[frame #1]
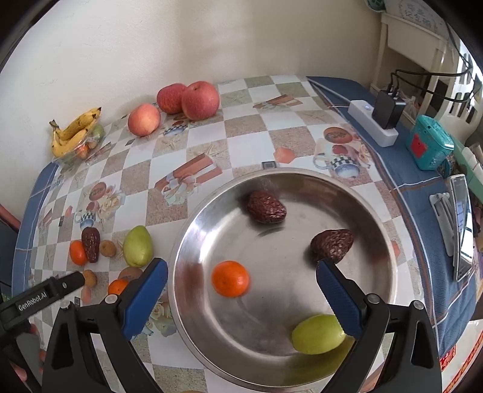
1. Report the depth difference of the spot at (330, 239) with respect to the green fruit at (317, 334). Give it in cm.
4.3
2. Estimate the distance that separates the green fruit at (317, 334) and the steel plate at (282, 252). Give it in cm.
9.8
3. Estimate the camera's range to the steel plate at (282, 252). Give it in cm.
19.8
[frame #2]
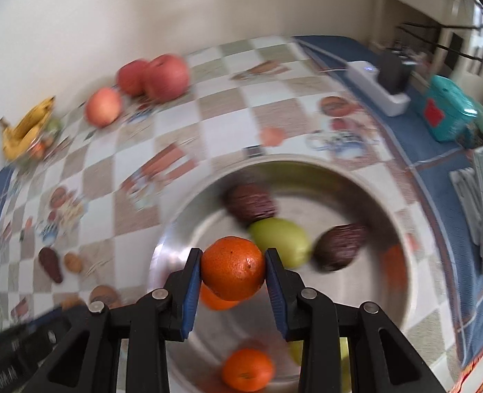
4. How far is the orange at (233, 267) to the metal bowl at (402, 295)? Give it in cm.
15.4
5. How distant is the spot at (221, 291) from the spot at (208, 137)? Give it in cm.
19.5
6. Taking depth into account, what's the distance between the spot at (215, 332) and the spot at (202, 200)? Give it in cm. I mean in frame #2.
12.4
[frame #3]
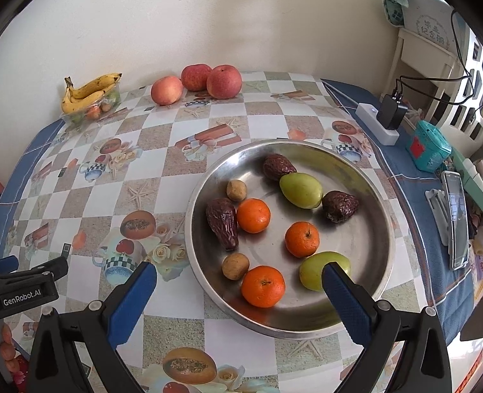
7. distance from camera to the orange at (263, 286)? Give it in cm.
15.4
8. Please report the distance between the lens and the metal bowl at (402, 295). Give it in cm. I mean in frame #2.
13.0
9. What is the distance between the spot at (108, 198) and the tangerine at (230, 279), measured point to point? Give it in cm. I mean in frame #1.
26.4
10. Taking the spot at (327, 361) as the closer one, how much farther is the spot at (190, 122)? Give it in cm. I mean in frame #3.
19.9
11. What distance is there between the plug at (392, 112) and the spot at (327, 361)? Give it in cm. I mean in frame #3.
41.2
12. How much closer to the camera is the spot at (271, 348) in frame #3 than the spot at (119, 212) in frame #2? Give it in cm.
8.5
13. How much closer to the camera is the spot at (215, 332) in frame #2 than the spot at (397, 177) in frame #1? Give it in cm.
4.6
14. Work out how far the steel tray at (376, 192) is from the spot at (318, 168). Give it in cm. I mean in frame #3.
8.8
